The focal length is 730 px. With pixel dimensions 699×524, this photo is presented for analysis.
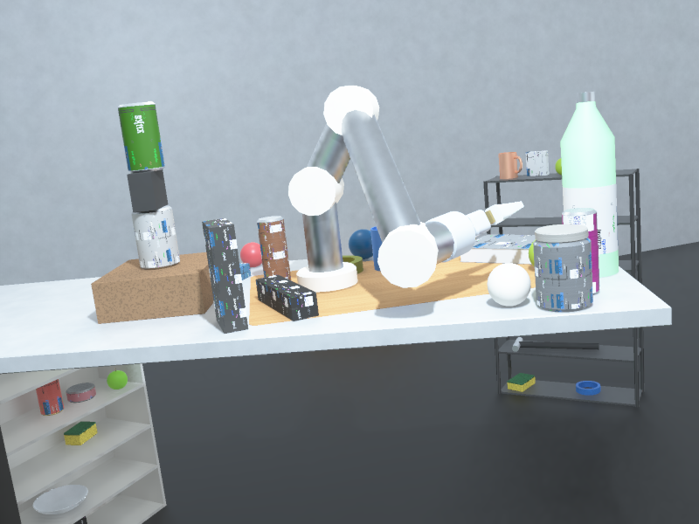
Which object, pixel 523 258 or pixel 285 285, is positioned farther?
pixel 523 258

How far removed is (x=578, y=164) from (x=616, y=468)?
149.5 cm

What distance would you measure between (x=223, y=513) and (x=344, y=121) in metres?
1.56

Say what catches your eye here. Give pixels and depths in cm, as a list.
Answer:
- bottle (592, 175): 121.2 cm
- box (154, 291): 128.2 cm
- ball (508, 285): 110.1 cm

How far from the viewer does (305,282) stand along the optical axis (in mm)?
1350

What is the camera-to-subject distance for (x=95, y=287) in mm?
1283

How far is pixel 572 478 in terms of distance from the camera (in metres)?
2.33

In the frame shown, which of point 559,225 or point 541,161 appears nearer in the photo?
point 559,225

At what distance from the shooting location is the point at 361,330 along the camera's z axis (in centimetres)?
109.8

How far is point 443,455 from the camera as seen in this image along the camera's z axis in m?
2.57

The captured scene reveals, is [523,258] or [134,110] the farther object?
[523,258]

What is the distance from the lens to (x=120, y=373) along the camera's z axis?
229.4cm

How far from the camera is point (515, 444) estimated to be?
2600 millimetres

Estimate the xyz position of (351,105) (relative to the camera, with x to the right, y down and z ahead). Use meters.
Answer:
(0.004, -0.273, 1.267)

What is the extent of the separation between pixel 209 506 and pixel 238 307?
4.839ft

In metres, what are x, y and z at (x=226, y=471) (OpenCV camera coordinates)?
(-0.443, 0.755, 2.629)

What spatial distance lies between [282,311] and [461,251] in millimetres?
312

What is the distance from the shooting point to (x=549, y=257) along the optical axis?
1.06 m
